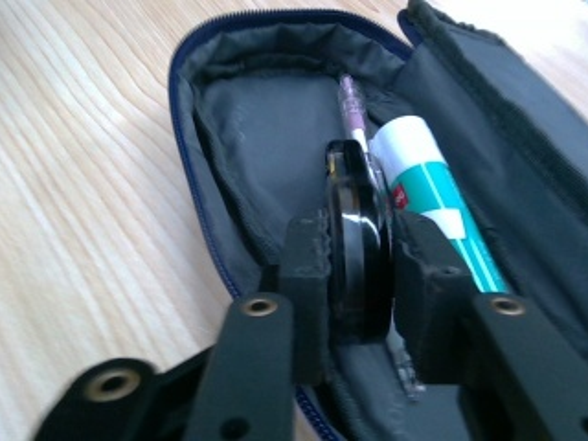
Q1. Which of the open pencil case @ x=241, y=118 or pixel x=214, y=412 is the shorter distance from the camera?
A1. Pixel x=214, y=412.

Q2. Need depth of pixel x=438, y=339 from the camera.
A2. 7.3 cm.

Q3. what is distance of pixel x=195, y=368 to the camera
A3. 6.6 cm.

